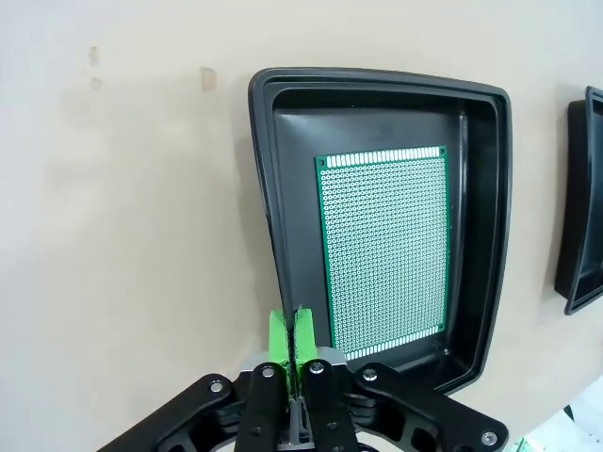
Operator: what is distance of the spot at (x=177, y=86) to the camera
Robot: Around 14.0 cm.
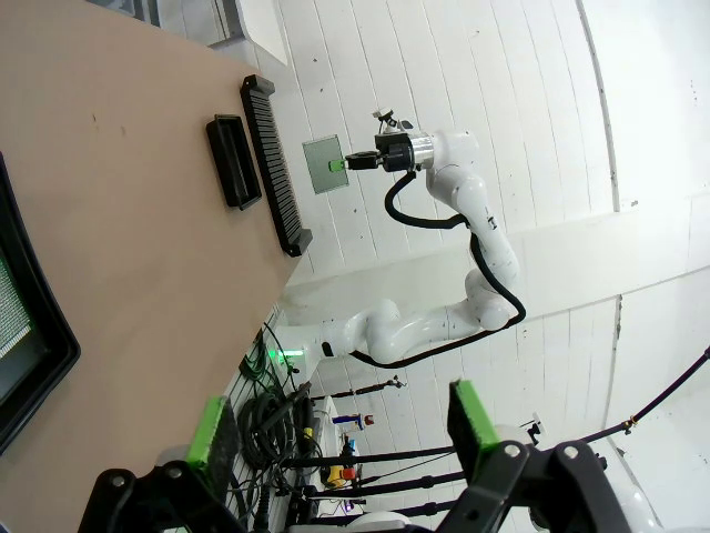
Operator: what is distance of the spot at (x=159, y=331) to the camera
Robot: Around 45.1 cm.
